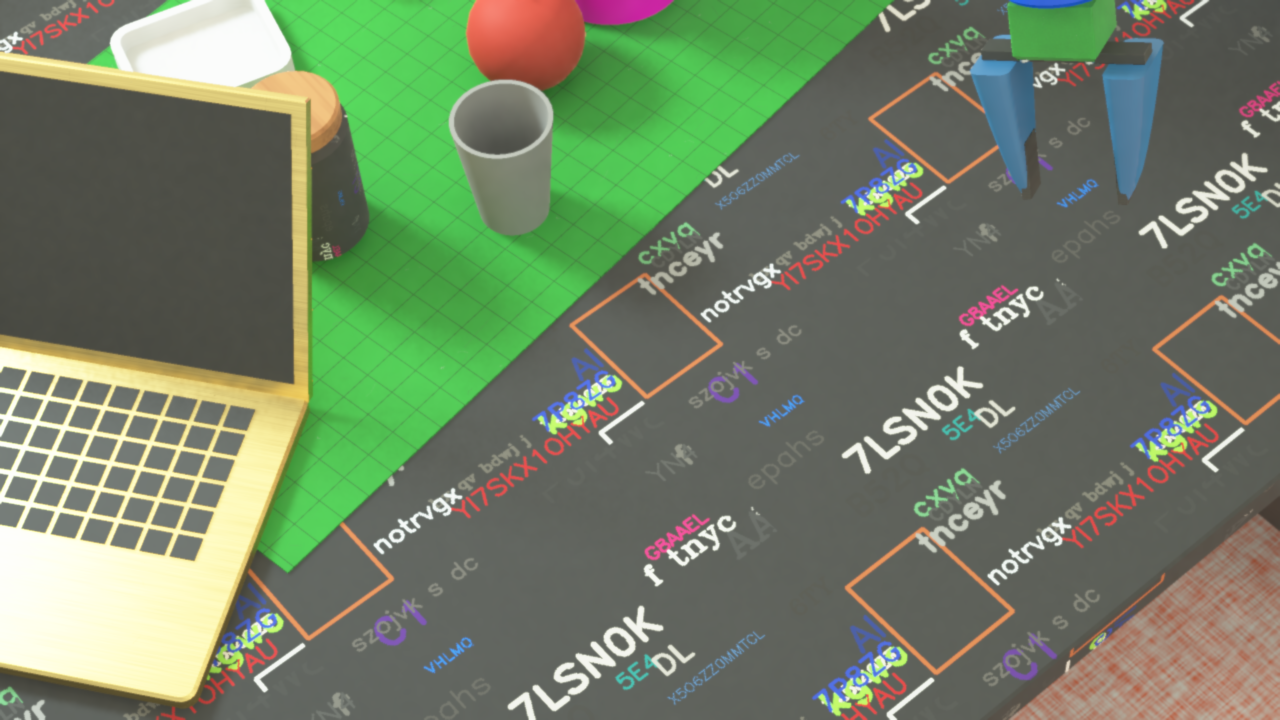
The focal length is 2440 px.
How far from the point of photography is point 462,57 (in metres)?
1.68

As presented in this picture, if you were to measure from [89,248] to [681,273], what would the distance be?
371mm

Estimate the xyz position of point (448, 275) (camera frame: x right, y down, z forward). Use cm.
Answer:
(-12.3, -5.4, 157.0)

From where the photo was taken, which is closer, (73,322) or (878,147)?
(73,322)

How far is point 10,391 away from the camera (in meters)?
1.52

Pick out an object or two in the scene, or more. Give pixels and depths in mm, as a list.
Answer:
- cup [501,131]: 1576 mm

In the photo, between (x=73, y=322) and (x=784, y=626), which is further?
(x=73, y=322)

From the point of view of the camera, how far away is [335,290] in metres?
1.57

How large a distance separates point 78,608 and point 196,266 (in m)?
0.22

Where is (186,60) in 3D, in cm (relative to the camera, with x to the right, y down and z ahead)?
(-31.5, -20.8, 169.1)

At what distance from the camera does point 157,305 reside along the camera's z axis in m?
1.50

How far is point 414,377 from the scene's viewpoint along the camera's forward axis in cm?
152.4

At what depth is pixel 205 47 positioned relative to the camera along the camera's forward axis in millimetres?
1697

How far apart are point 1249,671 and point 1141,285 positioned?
632 millimetres

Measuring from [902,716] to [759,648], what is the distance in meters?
0.09

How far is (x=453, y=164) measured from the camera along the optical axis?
1.62m

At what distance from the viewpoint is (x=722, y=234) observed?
1579mm

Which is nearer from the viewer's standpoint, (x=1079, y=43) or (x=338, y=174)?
(x=1079, y=43)
